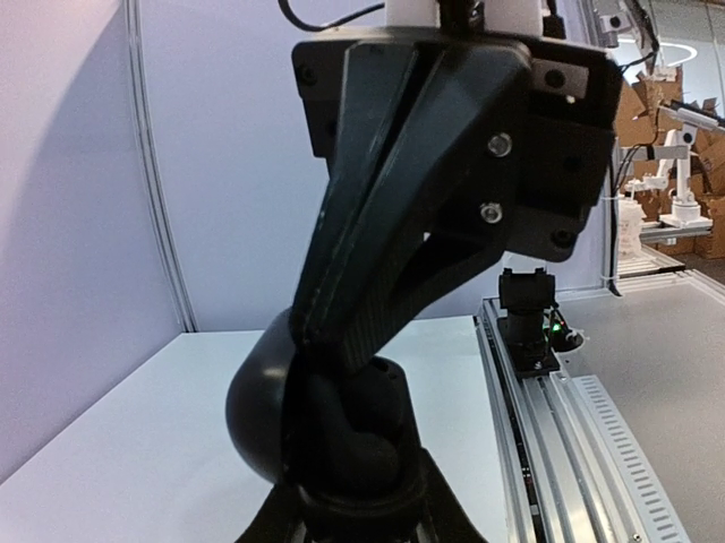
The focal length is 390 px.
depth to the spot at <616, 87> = 8.3 cm
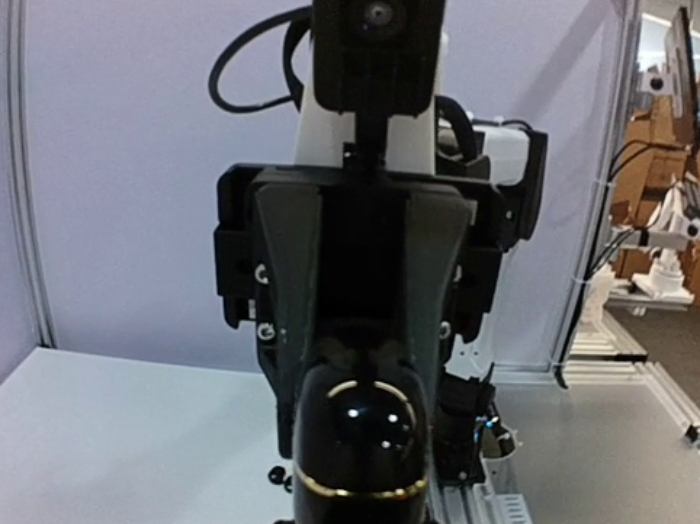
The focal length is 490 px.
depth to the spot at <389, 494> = 6.5 cm
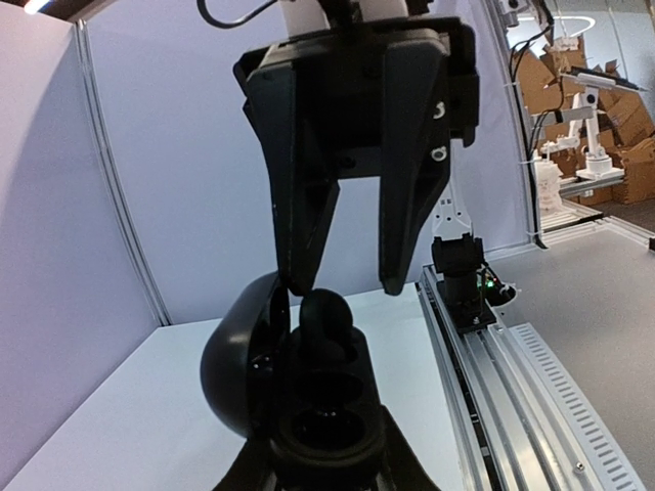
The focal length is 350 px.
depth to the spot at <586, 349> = 37.1 cm
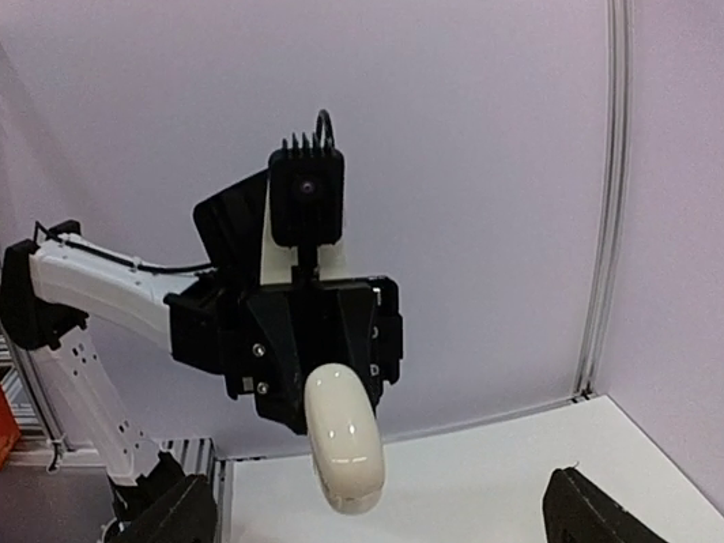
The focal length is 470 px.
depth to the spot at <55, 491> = 60.6 cm
